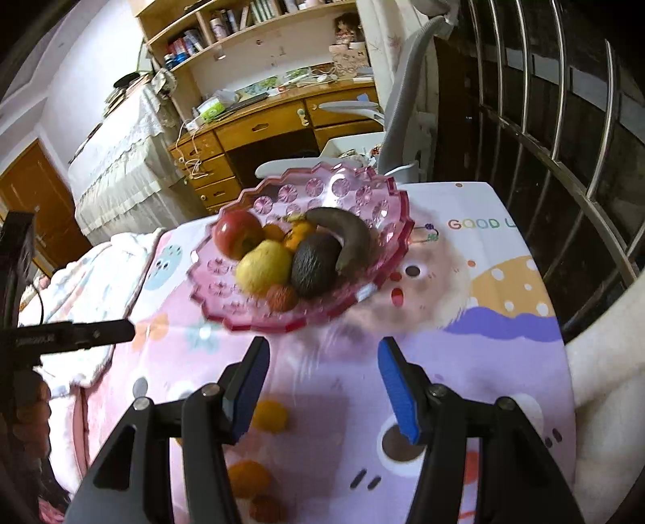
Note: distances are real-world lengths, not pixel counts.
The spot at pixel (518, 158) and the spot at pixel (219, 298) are 24.9 inches apart.
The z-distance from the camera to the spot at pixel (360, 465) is 6.5 inches.
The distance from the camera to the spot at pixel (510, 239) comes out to 10.2 inches.
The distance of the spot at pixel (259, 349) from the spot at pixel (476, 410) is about 3.8 inches.
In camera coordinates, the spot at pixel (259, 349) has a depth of 4.3 inches.
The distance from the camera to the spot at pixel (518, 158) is 14.7 inches.
